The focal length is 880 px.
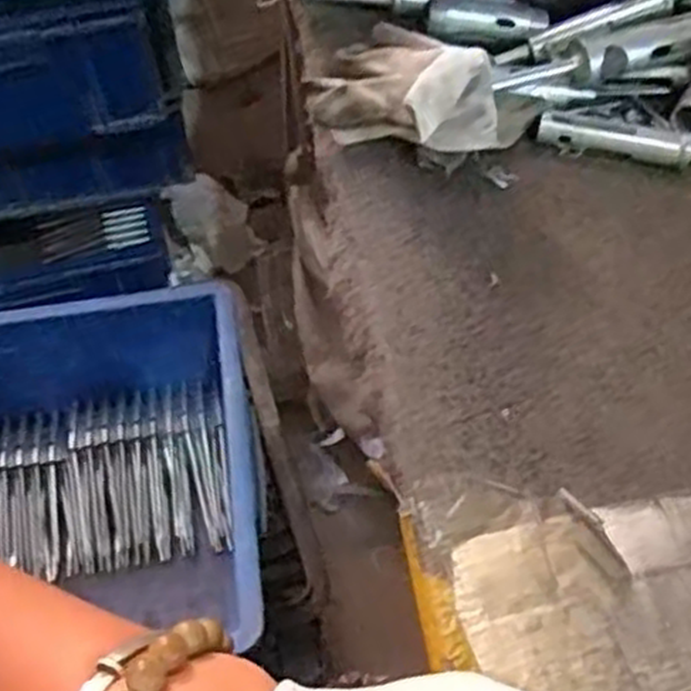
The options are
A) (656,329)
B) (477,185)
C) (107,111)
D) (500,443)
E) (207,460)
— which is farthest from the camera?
(107,111)

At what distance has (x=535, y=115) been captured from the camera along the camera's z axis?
466 millimetres

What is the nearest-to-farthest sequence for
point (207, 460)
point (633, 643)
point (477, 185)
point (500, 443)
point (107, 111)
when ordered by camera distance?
point (633, 643)
point (500, 443)
point (477, 185)
point (207, 460)
point (107, 111)

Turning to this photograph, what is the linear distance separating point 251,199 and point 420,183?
32.27 inches

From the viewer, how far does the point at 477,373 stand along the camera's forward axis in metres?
0.391

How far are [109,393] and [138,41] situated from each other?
35.7 centimetres

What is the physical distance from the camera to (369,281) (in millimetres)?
418

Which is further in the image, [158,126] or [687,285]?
[158,126]

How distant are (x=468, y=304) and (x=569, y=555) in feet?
0.418

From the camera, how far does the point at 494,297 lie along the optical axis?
0.416 meters

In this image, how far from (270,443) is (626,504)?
403 mm

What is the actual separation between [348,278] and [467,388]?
8.1 cm

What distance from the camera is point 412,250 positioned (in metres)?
0.428

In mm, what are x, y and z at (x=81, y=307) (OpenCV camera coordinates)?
(-196, -28, 649)

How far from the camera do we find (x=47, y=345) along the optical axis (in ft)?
2.170

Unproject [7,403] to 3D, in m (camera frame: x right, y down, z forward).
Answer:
(-0.268, 0.047, 0.690)

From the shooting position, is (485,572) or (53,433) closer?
(485,572)

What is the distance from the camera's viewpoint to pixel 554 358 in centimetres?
39.9

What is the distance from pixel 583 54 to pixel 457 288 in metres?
0.153

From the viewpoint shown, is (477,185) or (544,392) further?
(477,185)

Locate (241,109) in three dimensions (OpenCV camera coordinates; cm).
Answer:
(-16.9, -38.3, 144.2)

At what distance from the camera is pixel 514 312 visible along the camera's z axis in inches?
16.23

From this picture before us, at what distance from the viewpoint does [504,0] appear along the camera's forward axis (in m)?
0.521
